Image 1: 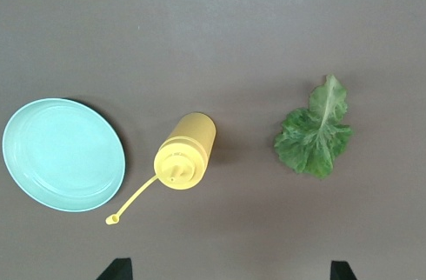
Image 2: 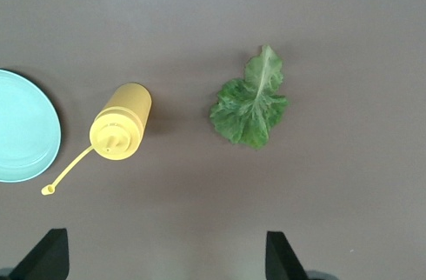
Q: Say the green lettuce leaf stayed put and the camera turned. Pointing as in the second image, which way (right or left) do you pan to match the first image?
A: Left.
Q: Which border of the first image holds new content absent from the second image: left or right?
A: Left.
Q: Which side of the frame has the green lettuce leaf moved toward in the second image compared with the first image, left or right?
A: Left.
